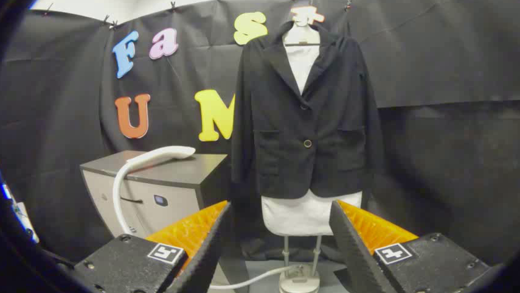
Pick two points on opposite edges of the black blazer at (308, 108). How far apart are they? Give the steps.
True size ≈ 47.1 cm
Edges: (234, 111), (376, 107)
Size in the image = sqrt((376 - 234)^2 + (111 - 107)^2) = 142 px
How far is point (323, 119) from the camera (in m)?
0.59
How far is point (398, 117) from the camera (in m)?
0.72
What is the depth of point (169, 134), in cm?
102.6
